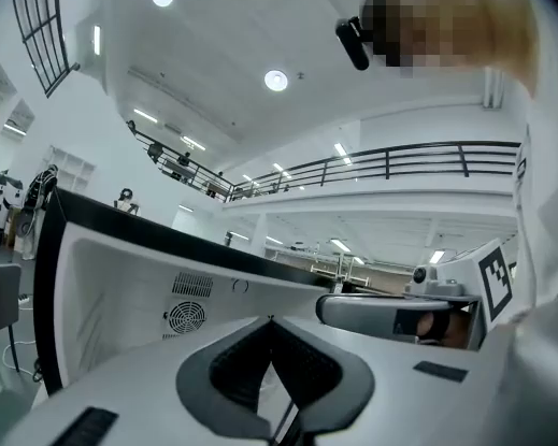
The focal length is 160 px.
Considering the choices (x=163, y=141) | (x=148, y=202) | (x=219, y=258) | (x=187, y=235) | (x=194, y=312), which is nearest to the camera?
(x=187, y=235)

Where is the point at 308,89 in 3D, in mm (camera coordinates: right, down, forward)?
(707, -3109, 3224)

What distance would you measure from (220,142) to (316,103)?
378.2 centimetres

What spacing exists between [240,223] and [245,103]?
11.947 feet

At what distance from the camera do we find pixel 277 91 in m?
3.479

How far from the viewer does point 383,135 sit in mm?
2752

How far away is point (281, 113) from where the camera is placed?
4.001 meters

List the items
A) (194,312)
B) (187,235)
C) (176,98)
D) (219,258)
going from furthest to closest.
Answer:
(176,98)
(194,312)
(219,258)
(187,235)

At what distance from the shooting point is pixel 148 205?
265.9 cm

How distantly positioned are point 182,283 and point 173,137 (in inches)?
272.53

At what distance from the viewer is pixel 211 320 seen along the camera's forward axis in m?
0.335

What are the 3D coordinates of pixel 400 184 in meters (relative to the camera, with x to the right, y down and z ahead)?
(1.738, -0.575, 2.038)

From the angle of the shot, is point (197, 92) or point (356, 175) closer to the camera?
point (356, 175)

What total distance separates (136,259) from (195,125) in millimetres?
6556

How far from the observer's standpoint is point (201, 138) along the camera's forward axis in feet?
18.187

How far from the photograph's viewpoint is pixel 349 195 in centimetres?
260.1

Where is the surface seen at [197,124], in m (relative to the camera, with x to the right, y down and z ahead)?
(-2.825, -3.568, 4.918)

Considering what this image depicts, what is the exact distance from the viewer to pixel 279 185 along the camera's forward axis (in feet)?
13.168

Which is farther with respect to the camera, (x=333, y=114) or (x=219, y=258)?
(x=333, y=114)

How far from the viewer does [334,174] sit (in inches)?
124.87

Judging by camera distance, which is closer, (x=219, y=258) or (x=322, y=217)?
(x=219, y=258)

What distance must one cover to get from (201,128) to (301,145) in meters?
3.729

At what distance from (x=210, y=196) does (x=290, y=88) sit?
12.435 ft
